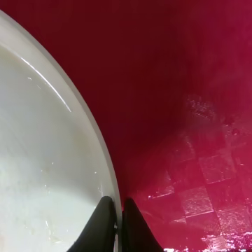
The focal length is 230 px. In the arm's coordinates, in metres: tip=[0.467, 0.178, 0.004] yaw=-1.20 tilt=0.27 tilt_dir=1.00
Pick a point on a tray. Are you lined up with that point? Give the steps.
Tray: at (245, 105)
Going straight down, the gripper lands at: (119, 199)
Error right in the image ≈ 0.047 m
Error up in the image ≈ 0.044 m
Image right, in the arm's axes = (cos(yaw), sin(yaw)) = (cos(-1.20), sin(-1.20)) = (0.362, -0.932)
Image up, in the arm's axes = (-sin(yaw), cos(yaw)) = (0.932, 0.362)
Move = error right * image right + error up * image up = 0.047 * (0.362, -0.932) + 0.044 * (0.932, 0.362) = (0.058, -0.028) m
New position = tip + move = (0.467, 0.178) + (0.058, -0.028) = (0.525, 0.150) m
Distance to move = sqrt(0.058^2 + (-0.028)^2) = 0.064 m
Lined up (within 0.02 m)? 0.064 >= 0.02, so no
